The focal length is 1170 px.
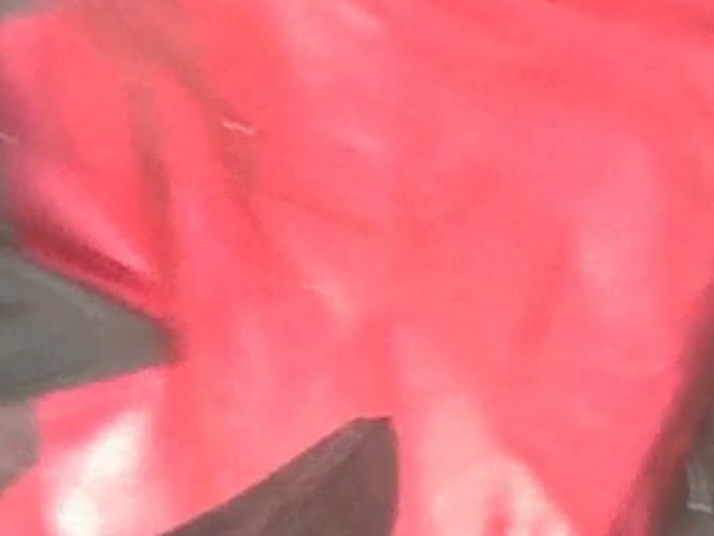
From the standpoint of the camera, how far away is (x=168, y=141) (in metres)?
0.312

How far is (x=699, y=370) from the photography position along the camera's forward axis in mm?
200

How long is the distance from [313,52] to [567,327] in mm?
79

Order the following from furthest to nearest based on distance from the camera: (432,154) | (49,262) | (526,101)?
(49,262)
(432,154)
(526,101)

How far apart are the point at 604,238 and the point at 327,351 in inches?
3.68

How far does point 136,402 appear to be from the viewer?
1.111 ft

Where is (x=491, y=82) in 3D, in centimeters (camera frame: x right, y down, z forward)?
(2.5, -3.4, 21.7)

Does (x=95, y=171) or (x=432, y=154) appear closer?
(x=432, y=154)

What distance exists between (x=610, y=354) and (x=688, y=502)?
5.3cm

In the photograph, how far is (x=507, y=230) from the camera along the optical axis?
0.746 feet

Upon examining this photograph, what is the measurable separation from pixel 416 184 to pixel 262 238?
0.180 ft

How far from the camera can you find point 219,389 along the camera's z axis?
1.035 feet

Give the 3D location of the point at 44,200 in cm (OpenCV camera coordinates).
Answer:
(-8.1, -1.8, 34.2)

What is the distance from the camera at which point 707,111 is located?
17.8cm

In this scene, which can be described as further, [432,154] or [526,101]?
[432,154]

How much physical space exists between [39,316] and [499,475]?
0.483 feet

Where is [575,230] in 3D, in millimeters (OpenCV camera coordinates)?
(40, -7, 211)

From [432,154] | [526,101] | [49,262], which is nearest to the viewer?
[526,101]

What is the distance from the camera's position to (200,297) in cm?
31.7

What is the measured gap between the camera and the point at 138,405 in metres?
0.338

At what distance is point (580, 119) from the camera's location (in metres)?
0.203

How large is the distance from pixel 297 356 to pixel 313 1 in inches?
3.48
